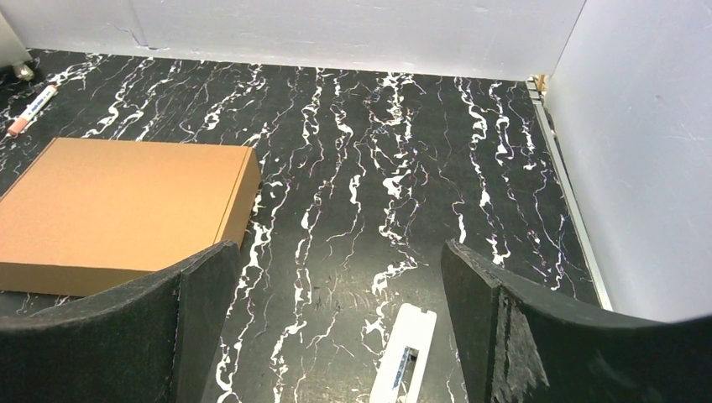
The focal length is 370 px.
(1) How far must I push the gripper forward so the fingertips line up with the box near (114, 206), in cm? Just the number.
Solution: 17.5
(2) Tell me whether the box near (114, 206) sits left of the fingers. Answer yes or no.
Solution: Yes
